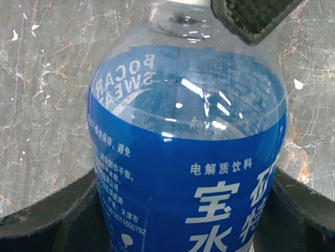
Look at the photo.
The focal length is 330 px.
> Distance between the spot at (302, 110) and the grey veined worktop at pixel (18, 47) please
around 27.9 centimetres
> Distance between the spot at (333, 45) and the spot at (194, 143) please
around 21.3 centimetres
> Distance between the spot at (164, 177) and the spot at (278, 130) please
around 3.4 centimetres
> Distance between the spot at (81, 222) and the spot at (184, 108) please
around 3.9 centimetres
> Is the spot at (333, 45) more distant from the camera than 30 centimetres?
no
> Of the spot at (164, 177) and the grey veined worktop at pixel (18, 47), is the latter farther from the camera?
yes
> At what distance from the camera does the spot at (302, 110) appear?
around 24.5 centimetres
